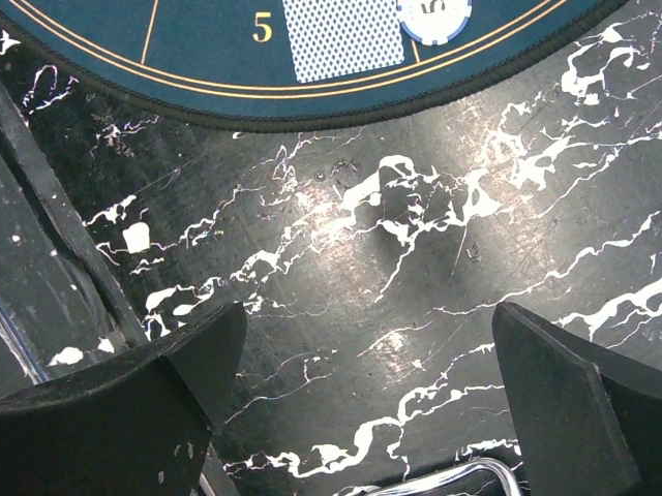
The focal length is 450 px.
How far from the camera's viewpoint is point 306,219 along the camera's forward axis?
11.13 inches

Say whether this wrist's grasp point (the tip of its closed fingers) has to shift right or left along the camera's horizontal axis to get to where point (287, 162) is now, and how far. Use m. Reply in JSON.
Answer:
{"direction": "left", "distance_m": 0.039}

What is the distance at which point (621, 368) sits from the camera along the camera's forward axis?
3.20 inches

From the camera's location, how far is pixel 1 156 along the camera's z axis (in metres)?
0.328

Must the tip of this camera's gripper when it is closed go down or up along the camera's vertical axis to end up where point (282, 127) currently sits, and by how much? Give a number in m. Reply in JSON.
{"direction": "up", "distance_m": 0.092}

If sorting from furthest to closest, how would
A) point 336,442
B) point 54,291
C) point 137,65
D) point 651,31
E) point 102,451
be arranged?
point 54,291, point 336,442, point 137,65, point 651,31, point 102,451

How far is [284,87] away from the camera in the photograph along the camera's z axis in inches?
10.47

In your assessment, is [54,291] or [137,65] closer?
[137,65]

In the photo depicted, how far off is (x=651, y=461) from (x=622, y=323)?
231mm

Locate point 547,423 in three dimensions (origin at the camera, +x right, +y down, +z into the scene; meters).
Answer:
(0.049, 0.040, 0.097)

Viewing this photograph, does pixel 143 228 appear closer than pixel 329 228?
No

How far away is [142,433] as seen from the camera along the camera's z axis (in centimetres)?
8.7

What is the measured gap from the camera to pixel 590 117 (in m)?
0.236

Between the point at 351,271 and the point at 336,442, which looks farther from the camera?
the point at 336,442

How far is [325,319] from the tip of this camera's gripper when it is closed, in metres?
0.146

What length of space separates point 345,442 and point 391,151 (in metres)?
0.196

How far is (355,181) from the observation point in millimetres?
272

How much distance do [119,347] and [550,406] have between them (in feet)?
1.024

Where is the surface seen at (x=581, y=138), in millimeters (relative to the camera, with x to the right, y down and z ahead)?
(141, -61, 239)

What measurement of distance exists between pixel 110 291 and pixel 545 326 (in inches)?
11.78

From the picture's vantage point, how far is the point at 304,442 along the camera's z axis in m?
0.311

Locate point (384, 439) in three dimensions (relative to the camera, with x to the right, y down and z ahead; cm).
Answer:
(3.6, 12.9, 29.7)

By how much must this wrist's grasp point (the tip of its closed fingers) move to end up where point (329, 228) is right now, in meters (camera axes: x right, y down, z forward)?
(-0.013, -0.032, 0.132)

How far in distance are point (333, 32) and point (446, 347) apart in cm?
19.9

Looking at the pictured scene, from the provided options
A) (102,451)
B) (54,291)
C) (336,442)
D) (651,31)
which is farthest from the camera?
(54,291)

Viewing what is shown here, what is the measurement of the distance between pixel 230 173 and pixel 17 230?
0.167 meters

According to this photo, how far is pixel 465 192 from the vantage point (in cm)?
25.8
